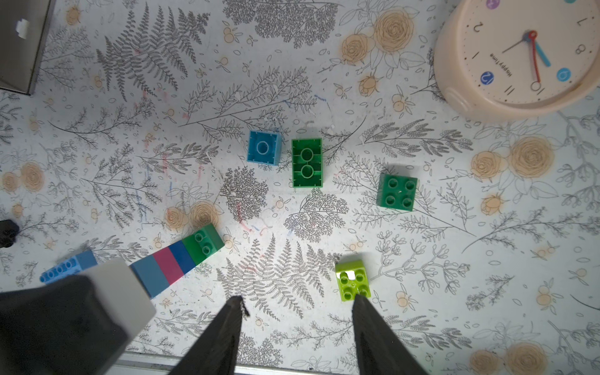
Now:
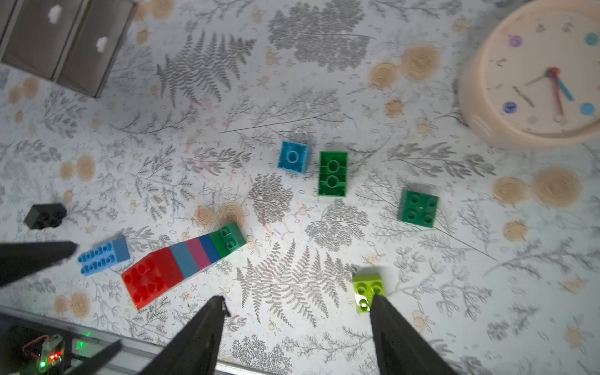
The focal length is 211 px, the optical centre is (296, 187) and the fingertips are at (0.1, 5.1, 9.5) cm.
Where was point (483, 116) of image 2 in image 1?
[460, 88]
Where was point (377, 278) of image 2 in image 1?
[360, 266]
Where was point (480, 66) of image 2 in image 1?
[456, 33]
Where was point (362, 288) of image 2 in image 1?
[344, 278]
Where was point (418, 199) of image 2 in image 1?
[396, 183]
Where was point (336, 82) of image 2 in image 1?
[304, 60]
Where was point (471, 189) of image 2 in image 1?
[449, 167]
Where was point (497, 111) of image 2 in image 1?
[474, 82]
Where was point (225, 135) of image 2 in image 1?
[187, 128]
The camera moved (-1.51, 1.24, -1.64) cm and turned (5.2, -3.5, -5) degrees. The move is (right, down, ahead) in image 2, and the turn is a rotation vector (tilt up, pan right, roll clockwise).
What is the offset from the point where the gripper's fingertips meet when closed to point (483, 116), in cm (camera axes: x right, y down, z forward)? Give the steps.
In image 1: (460, 88)
Lens distortion: small
Corrected for the turn = (460, 88) rotated by (-5.2, 3.5, 5) degrees = (483, 121)
Disparity in y = 121 - 116 = 5 px, too small to triangulate
Depth ≈ 20.2 cm
Right of the camera ≈ 17.9 cm
Down from the camera ≈ -6.4 cm
From the fingertips = (right, down, depth) - fingertips = (17.9, -6.4, 20.2) - (0.1, 5.1, 9.5) = (17.8, -11.5, 10.7) cm
Between the fingers? no
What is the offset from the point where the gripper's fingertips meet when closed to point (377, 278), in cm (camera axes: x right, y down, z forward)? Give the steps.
In image 1: (360, 266)
Lens distortion: small
Corrected for the turn = (360, 266) rotated by (-5.2, 3.5, 5) degrees = (369, 297)
Disparity in y = 297 - 278 = 19 px
Pixels from centre = 297 - 187 = 110 px
Depth = (focal length × move down - pixels from centre × move ahead) / disparity = (211 × 1.24 - 110 × (-1.64)) / 19 = (261.64 - (-180.4)) / 19 = 442.04 / 19 = 23.3 cm
Right of the camera ≈ 9.0 cm
Down from the camera ≈ 9.4 cm
From the fingertips = (right, down, depth) - fingertips = (9.0, 9.4, 23.3) - (0.1, 5.1, 9.5) = (8.9, 4.3, 13.8) cm
Between the fingers? no
